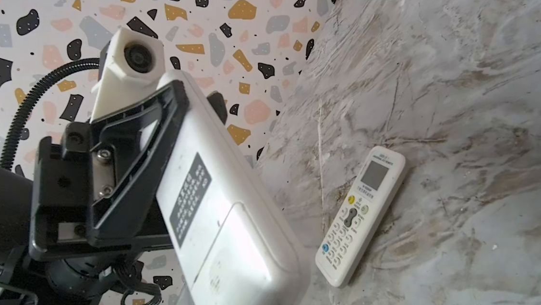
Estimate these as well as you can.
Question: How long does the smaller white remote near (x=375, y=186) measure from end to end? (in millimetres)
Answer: Roughly 130 mm

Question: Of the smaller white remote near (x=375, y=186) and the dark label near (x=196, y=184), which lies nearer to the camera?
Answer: The dark label

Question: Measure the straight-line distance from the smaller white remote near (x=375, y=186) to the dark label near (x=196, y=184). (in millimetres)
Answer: Roughly 211 mm

